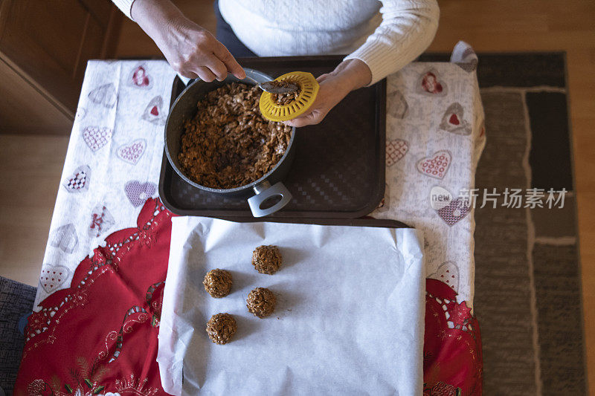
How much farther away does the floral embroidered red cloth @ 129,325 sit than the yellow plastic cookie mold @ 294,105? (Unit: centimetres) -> 13.4 centimetres
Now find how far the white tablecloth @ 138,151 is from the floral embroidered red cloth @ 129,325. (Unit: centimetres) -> 29.5 centimetres
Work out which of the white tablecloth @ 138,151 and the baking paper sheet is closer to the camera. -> the baking paper sheet
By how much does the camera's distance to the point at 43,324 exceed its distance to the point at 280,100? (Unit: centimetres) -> 13.1 centimetres
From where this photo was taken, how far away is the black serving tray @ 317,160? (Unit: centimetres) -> 83.6 centimetres
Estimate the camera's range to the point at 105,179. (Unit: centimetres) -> 88.1 centimetres
